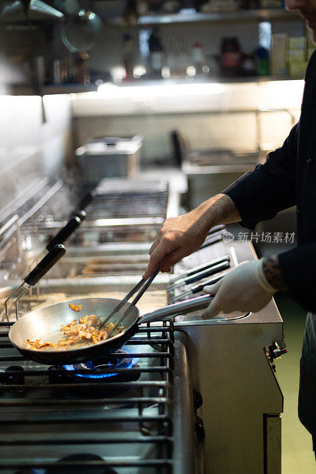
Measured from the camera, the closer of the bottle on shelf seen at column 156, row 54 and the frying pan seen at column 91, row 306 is the frying pan.
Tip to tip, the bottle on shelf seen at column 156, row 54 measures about 0.3 m.
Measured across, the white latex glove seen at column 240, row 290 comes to 0.1 m.
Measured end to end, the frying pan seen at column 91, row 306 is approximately 0.5 m.
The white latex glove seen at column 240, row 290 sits 1.5 m from the camera.
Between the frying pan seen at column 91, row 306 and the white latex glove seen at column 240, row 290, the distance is 0.4 m.
